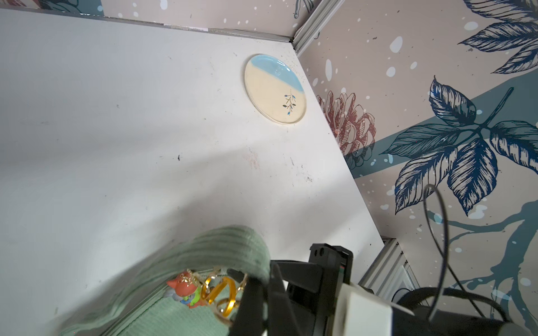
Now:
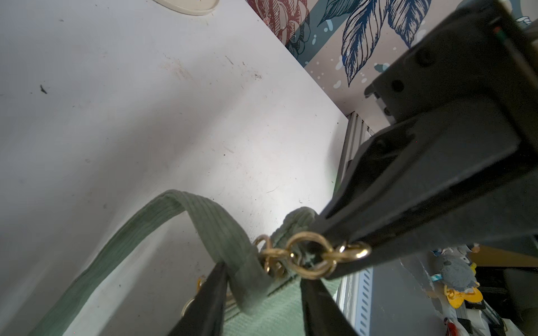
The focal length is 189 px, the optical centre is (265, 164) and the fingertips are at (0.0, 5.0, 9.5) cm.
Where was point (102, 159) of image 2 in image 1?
[185, 208]
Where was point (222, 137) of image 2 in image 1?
[262, 221]
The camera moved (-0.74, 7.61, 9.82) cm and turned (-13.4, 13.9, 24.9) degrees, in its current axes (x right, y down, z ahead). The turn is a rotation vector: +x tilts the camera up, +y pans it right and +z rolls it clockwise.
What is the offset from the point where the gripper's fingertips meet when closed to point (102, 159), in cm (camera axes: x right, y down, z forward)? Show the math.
Same point in image 1: (185, 208)
Lens distortion: small
Corrected for the turn = (185, 208) rotated by (13.4, -13.9, -24.9) degrees = (151, 209)
Shift in y = 209 - 159 = 50 px
Pixels from centre = 209 - 164 = 45 px
Depth = (focal length × move down - pixels from centre × move ahead) / shift = (189 × 7.61 - 45 × 9.82) / 50 = (1438.29 - 441.9) / 50 = 996.39 / 50 = 19.9 cm
Right of the camera = (x - centre x) × depth / focal length = (102 - 265) × 19.9 / 189 = -17.2 cm
Down from the camera = (y - centre y) × depth / focal length = (159 - 164) × 19.9 / 189 = -0.5 cm
Offset = (right, down, depth) - fingertips = (-17.2, -0.5, 19.9) - (0.0, 5.0, 9.5) = (-17.2, -5.5, 10.4) cm
Is that point where the fingertips would close? no
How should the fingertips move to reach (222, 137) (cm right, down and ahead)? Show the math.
Same point in image 1: (262, 221)
Lens distortion: small, but non-square pixels can throw off triangulation
Depth ≈ 30.8 cm
Right of the camera ≈ -7.0 cm
Down from the camera ≈ -4.0 cm
Offset = (right, down, depth) - fingertips = (-7.0, -4.0, 30.8) - (0.0, 5.0, 9.5) = (-7.0, -9.0, 21.3) cm
Is that point where the fingertips would close? no
